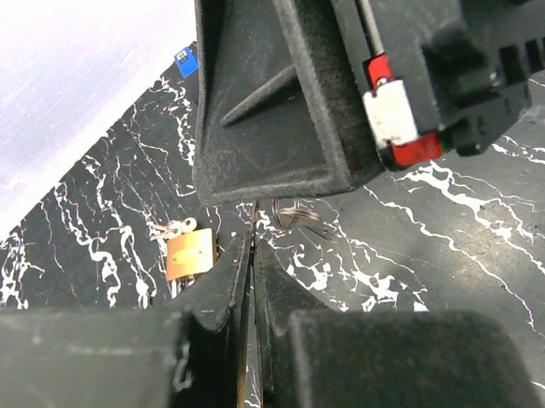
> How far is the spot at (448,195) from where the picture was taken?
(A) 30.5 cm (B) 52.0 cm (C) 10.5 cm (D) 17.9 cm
A
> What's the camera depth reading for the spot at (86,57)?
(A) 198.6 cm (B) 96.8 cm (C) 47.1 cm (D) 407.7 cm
C
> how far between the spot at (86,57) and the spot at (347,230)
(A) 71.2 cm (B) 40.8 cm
B
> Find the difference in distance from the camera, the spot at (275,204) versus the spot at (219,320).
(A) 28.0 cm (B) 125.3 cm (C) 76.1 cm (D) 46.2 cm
A
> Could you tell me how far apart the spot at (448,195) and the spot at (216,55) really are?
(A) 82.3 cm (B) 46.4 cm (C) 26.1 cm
C
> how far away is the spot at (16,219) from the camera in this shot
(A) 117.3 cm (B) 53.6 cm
B
